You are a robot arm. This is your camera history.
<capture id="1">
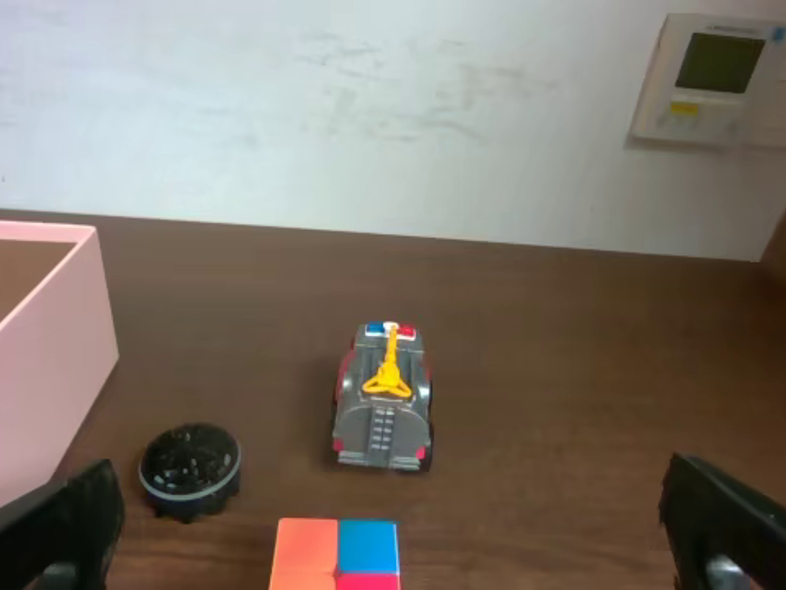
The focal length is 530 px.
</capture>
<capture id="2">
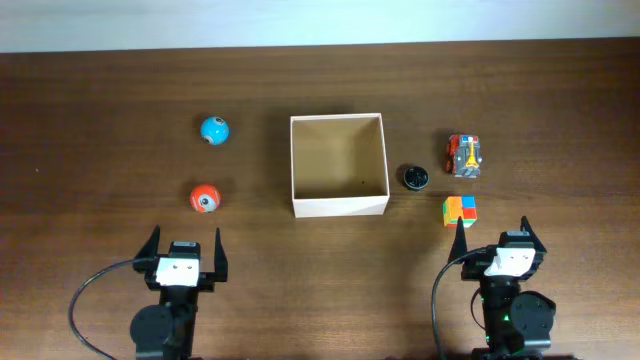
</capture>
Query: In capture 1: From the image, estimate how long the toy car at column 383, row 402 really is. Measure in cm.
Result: ~8.3 centimeters
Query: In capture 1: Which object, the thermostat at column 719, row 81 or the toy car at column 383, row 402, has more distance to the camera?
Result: the thermostat
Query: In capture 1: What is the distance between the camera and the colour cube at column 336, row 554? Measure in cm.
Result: ~21.1 centimeters
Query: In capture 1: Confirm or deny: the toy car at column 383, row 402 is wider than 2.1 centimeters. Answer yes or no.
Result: yes
